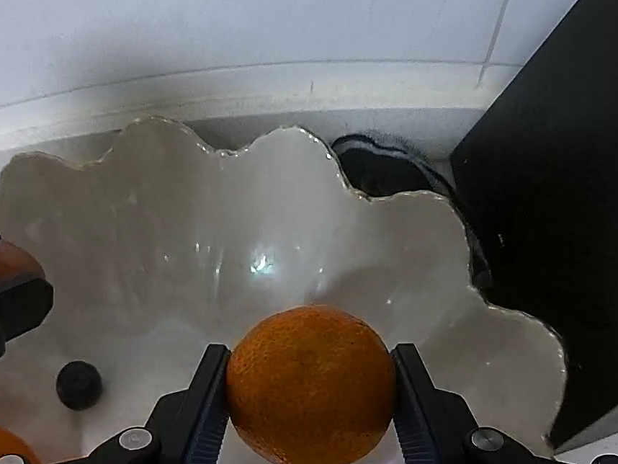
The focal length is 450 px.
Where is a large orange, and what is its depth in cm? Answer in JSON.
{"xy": [310, 377], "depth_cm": 9.6}
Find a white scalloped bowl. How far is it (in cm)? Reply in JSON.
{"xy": [166, 244], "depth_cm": 18.7}
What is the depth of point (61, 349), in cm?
17.6
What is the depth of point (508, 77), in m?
0.23
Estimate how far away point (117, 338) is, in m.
0.18
